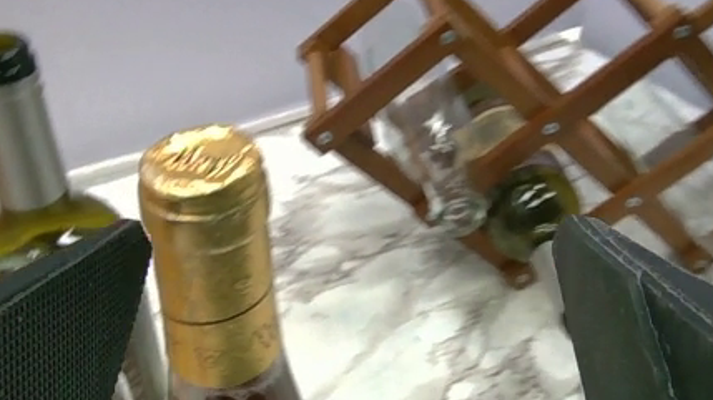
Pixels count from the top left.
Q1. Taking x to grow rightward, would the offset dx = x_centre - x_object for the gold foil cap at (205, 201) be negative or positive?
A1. positive

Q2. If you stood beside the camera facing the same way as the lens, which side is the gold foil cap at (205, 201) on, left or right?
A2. left

